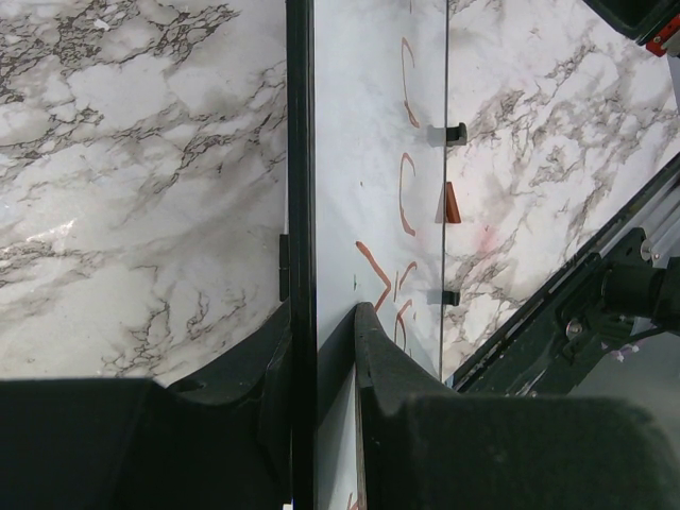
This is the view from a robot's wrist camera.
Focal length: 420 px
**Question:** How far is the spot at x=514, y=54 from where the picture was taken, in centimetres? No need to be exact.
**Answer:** 44 centimetres

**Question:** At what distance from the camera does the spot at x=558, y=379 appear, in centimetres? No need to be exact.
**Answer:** 51 centimetres

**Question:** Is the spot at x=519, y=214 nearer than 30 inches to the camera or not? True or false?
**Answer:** True

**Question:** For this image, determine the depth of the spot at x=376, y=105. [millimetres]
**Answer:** 166 millimetres

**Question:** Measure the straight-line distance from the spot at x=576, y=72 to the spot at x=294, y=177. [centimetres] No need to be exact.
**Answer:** 52 centimetres

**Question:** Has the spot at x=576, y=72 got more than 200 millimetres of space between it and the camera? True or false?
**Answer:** True

